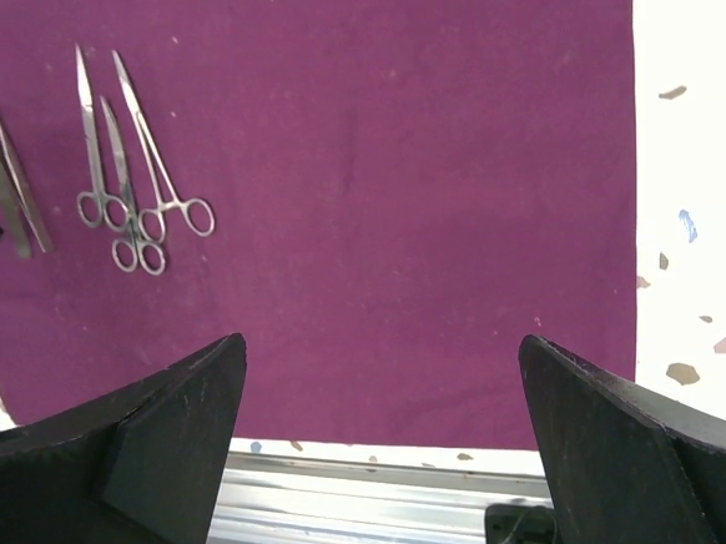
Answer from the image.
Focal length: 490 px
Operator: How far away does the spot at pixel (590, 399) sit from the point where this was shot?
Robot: About 0.095 m
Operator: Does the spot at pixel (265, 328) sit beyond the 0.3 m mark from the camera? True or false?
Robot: True
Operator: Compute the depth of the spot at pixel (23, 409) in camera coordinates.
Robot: About 0.521 m
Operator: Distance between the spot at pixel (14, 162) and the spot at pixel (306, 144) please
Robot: About 0.259 m
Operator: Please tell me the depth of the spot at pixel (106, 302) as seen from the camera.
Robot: About 0.438 m
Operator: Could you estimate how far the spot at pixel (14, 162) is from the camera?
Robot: About 0.414 m
